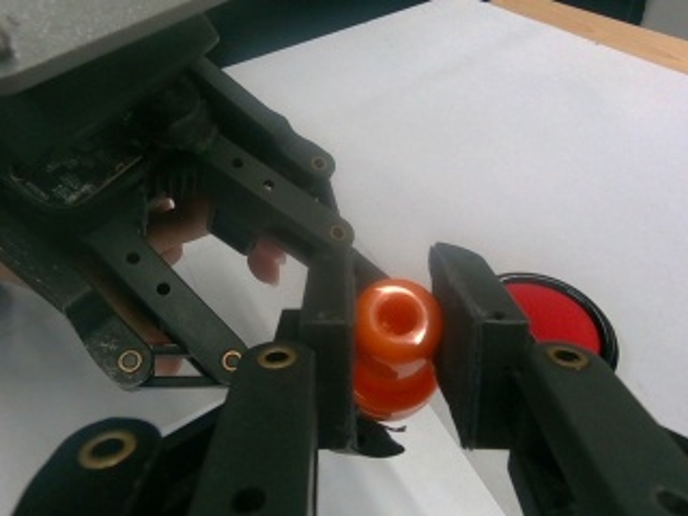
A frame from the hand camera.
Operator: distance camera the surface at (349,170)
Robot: around 31.8 centimetres
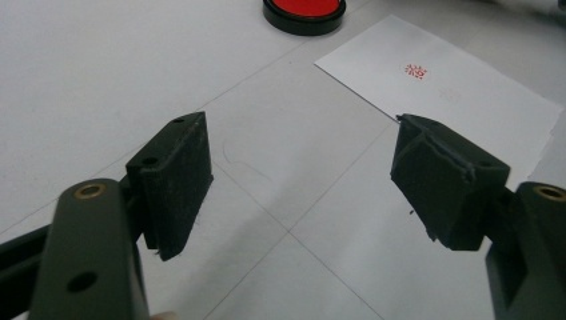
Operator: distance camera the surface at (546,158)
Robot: around 18.0 centimetres
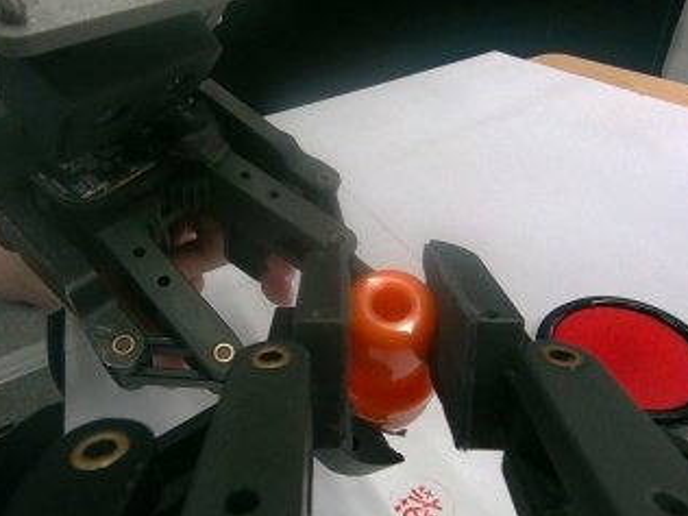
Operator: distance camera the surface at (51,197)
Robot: around 11.1 centimetres
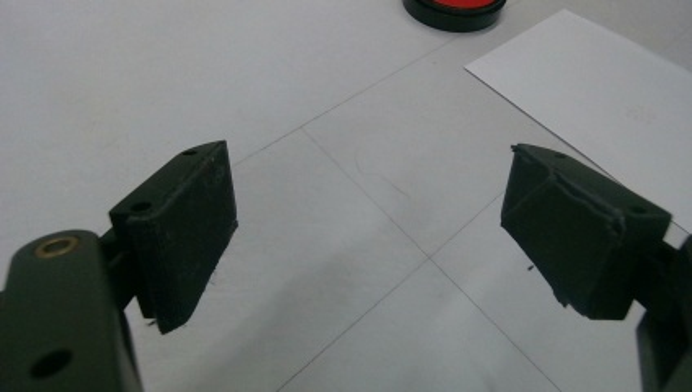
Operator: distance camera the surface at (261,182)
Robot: around 16.3 centimetres
